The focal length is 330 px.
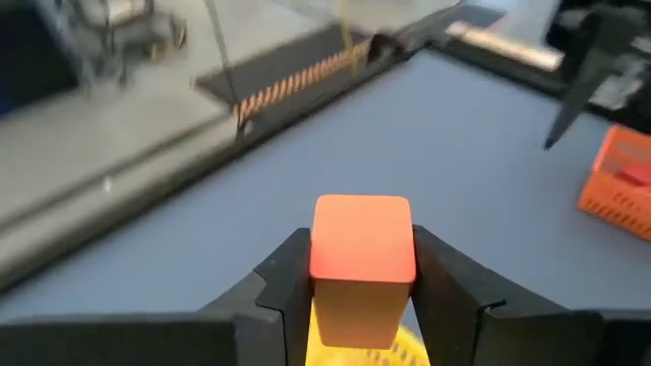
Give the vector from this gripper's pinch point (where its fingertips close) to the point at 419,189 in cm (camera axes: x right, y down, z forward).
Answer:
(9.8, -1.5, 27.9)

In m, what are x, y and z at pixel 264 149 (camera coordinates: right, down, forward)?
(-0.081, -0.046, 0.422)

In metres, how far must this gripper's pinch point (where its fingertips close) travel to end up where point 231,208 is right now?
0.269

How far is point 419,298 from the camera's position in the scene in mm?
87

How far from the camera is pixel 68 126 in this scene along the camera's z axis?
5.673 ft

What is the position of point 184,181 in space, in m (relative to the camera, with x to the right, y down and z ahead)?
(-0.158, -0.005, 0.362)

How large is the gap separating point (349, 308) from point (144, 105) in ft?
7.025

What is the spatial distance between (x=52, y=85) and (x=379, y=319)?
250.0cm

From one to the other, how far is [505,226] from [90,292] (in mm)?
409

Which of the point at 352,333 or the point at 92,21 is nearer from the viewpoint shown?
the point at 352,333

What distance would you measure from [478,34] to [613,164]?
416 millimetres

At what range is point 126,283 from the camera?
0.944ft

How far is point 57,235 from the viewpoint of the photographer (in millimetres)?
306

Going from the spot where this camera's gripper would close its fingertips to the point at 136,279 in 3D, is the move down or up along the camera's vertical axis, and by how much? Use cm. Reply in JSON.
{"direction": "down", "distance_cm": 6.4}

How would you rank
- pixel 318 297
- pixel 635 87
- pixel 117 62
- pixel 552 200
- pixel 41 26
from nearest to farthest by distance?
pixel 318 297
pixel 552 200
pixel 635 87
pixel 41 26
pixel 117 62

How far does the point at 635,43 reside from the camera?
0.651 feet

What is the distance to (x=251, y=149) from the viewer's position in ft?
1.372

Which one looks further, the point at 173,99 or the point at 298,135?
the point at 173,99

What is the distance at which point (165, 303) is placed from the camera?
27.8 centimetres

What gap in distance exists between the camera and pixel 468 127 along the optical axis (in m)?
0.481

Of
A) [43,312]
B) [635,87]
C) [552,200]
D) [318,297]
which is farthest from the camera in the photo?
[635,87]

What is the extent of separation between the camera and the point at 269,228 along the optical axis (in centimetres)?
33.9

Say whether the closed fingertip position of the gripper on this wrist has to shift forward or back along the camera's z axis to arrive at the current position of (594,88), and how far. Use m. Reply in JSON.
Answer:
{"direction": "forward", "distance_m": 0.088}

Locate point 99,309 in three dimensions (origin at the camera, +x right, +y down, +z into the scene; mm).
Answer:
(-191, 103, 271)

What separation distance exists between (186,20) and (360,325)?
125.29 inches

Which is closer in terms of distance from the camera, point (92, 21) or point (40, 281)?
point (40, 281)

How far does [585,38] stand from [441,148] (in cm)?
24.2
